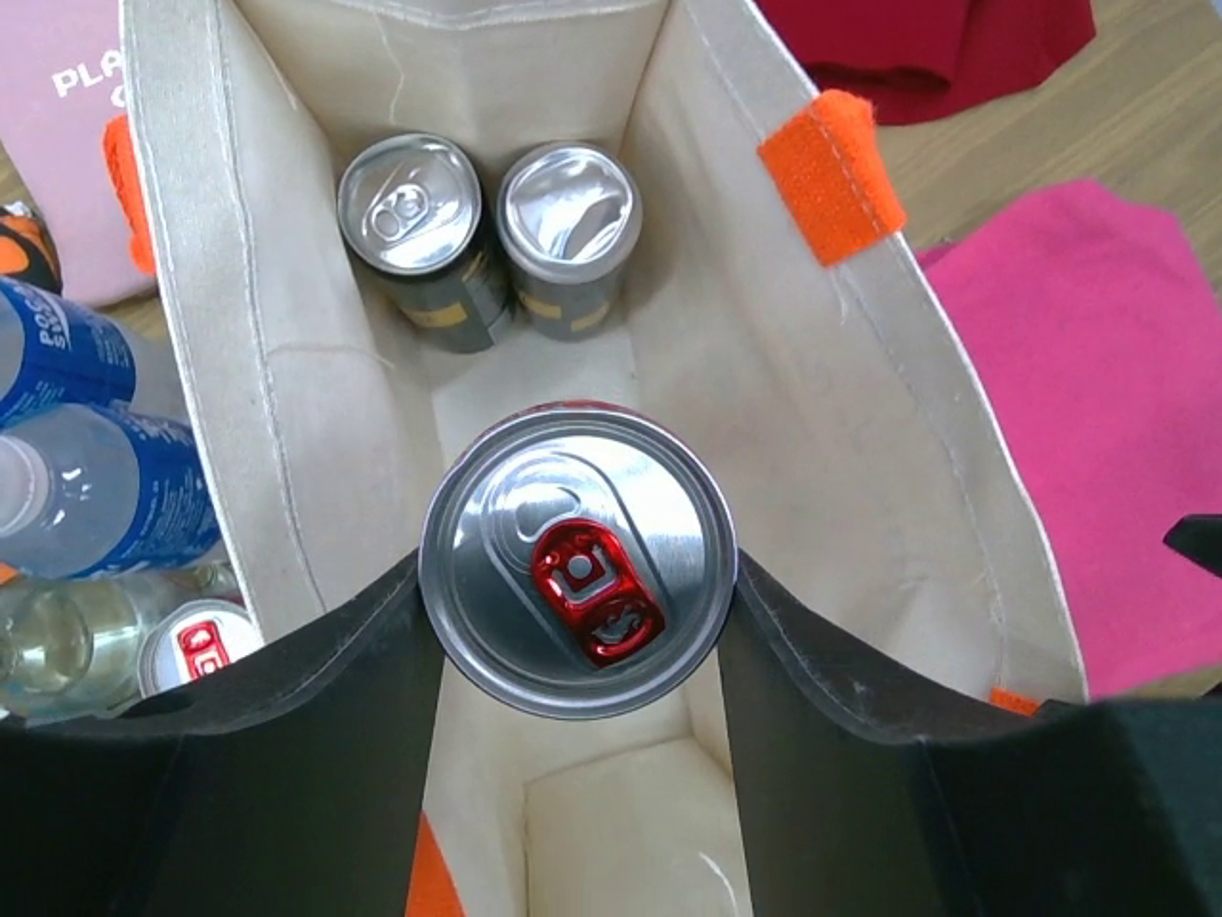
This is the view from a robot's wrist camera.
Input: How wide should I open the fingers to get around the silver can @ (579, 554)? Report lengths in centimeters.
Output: ~5.1 centimeters.
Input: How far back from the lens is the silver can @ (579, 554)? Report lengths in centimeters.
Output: ~12.0 centimeters.
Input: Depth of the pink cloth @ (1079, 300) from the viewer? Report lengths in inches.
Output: ~16.8 inches.
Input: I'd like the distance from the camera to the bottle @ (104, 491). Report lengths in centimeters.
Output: ~24.8 centimeters.
